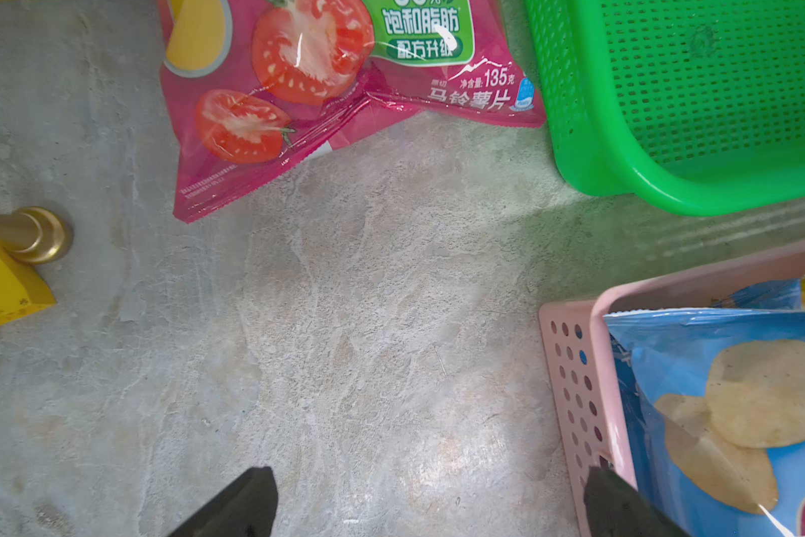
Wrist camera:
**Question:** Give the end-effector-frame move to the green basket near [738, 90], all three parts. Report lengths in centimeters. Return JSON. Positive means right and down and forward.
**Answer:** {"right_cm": 26.5, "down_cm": -9.8, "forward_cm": 27.0}

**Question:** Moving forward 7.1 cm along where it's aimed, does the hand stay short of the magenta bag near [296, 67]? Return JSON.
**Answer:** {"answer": true}

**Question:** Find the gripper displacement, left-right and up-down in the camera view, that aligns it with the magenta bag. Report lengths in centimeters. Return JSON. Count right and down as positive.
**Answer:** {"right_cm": -6.0, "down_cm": -10.1}

